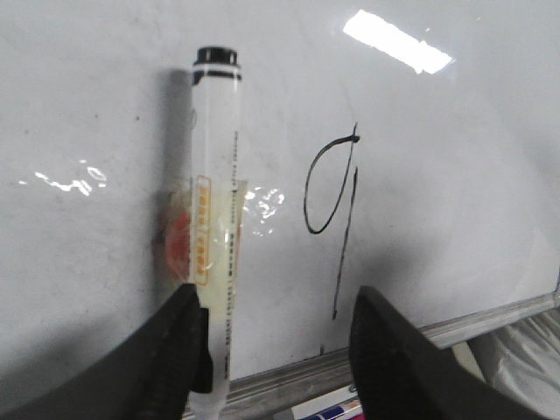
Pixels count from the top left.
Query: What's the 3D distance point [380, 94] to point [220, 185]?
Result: 117 mm
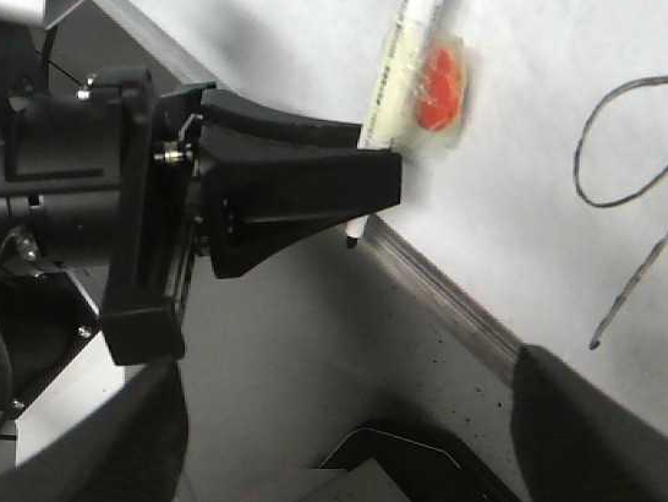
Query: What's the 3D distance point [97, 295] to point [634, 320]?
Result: 390 mm
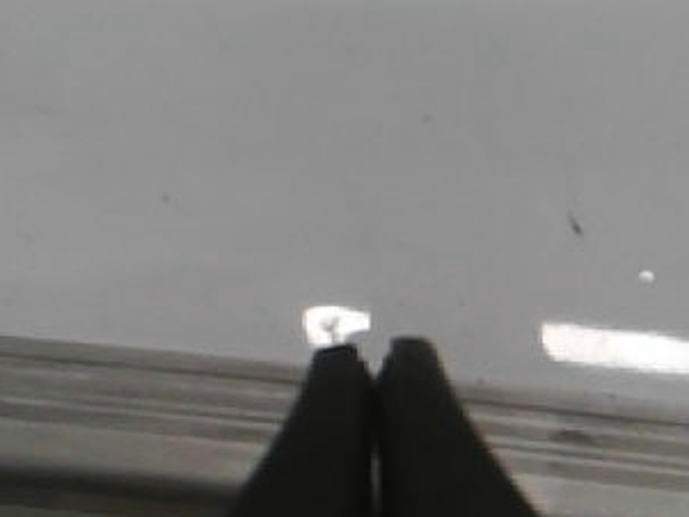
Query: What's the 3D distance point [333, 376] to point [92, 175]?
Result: 83 mm
